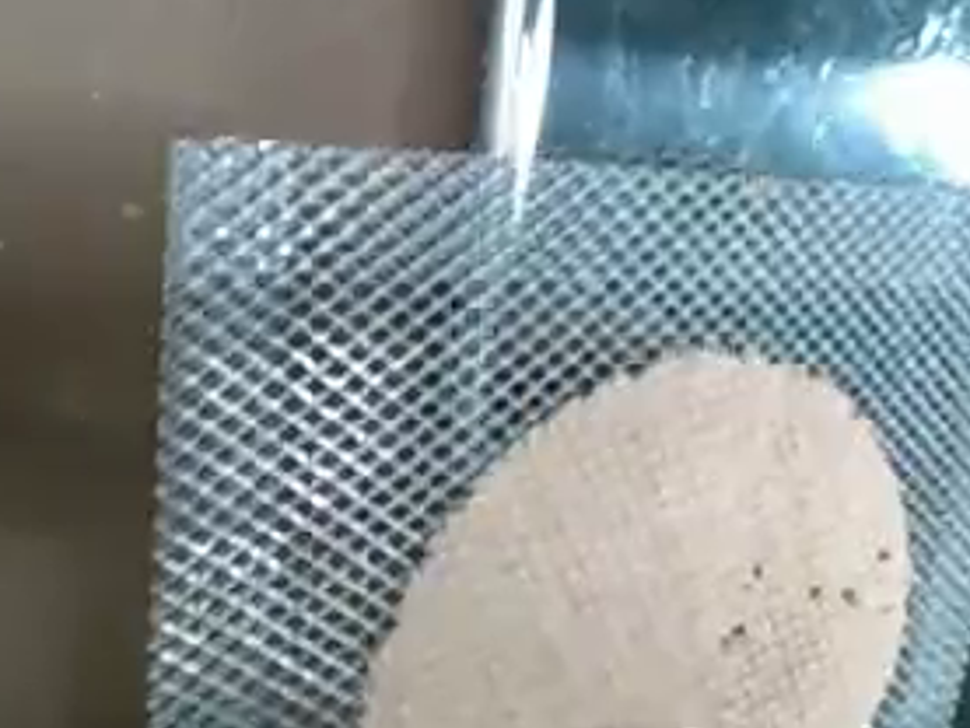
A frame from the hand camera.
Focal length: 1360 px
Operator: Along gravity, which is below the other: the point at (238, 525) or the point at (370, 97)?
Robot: the point at (370, 97)
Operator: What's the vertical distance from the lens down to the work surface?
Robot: 6.0 in
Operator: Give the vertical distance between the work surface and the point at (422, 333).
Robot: 1.1 in
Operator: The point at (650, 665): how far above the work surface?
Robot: 1.2 in
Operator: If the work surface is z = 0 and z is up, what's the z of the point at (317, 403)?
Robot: 1.2 in
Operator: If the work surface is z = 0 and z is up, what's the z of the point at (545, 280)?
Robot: 1.0 in
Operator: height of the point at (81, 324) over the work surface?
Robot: 0.0 in
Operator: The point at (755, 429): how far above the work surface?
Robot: 1.0 in
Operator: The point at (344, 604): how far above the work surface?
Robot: 1.2 in
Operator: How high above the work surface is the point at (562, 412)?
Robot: 1.1 in
